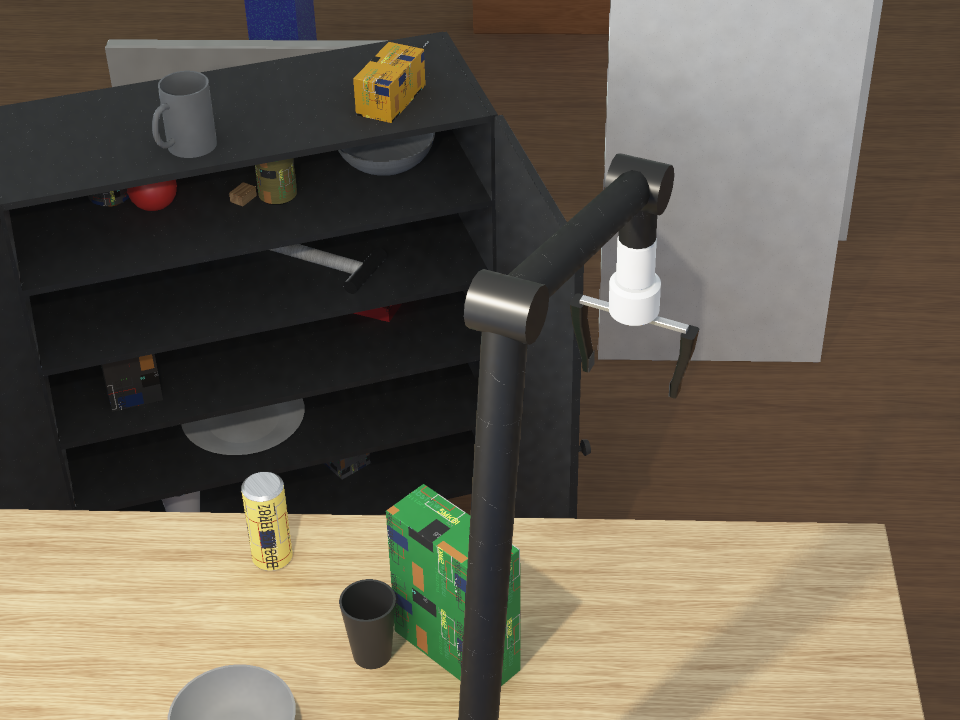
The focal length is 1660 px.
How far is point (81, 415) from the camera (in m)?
2.924
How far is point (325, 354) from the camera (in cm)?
304.2
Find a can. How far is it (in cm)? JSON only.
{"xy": [267, 521], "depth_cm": 208.8}
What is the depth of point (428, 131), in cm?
269.9
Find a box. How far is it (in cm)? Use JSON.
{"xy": [440, 580], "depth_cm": 191.9}
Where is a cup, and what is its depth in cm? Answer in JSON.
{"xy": [369, 621], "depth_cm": 195.2}
